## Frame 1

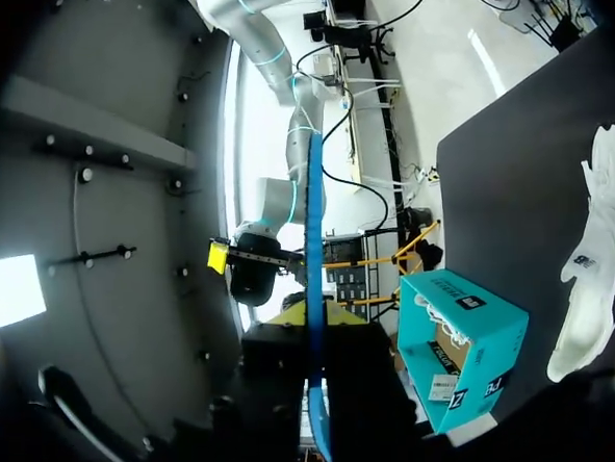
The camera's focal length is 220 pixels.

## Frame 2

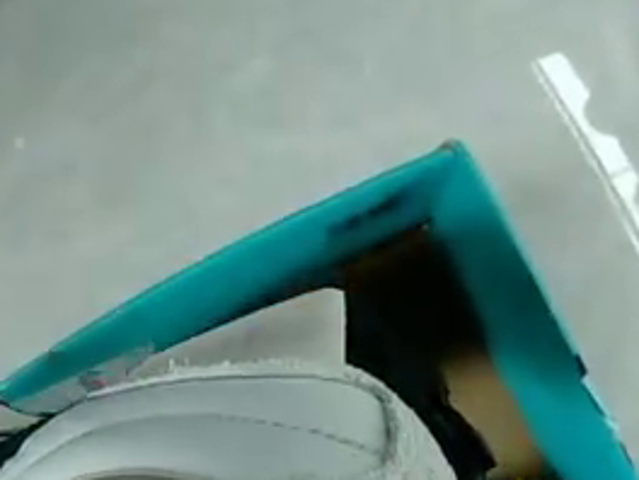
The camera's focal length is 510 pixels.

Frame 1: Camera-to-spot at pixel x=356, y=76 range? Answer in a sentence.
That's 9.7 feet.
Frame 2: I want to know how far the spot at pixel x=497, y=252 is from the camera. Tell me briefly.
0.7 feet, roughly.
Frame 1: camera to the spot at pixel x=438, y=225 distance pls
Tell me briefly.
6.5 feet, roughly.
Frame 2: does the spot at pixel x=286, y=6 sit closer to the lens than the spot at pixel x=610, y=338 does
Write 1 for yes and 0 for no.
0
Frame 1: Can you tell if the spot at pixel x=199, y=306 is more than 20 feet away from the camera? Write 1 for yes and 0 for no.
0
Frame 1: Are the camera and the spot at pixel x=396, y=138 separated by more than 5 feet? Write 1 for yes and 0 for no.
1
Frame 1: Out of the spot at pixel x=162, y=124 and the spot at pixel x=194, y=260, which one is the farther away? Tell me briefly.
Probably the spot at pixel x=194, y=260.
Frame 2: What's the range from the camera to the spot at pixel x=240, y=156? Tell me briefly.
4.1 feet or so.
